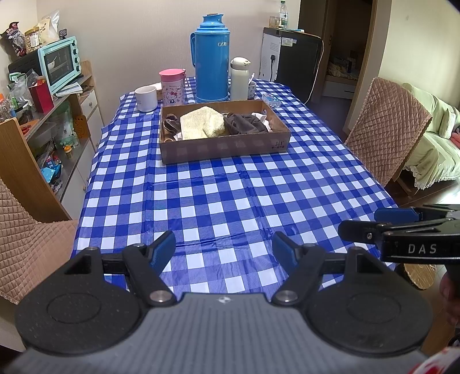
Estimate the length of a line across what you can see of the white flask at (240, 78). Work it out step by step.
True size: about 6.5 cm
Opposite edges: (230, 78), (249, 79)
Size in pixels = sqrt((249 - 230)^2 + (79 - 78)^2) = 19 px
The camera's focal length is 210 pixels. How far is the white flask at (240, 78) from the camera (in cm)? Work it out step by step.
Depth = focal length * true size / size in pixels = 210 * 6.5 / 19 = 71.8 cm
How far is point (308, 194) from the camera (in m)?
0.46
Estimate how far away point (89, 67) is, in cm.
111.0
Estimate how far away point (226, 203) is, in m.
0.44
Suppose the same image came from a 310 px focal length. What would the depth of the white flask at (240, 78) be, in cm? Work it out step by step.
Depth = focal length * true size / size in pixels = 310 * 6.5 / 19 = 106.1 cm
